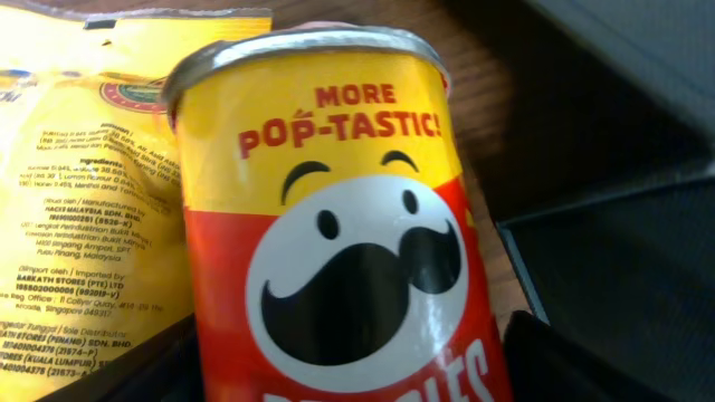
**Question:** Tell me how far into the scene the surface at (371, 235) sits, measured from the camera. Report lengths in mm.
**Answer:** It's 60mm away.

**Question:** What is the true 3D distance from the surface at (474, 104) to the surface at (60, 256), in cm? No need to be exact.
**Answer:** approx 13cm

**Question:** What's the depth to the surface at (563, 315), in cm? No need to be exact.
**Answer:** It's roughly 11cm from the lens.

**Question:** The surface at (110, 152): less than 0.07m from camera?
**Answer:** no

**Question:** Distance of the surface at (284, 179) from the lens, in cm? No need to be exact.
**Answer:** Maybe 6cm.

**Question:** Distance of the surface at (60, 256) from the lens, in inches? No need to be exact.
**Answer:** Approximately 3in.

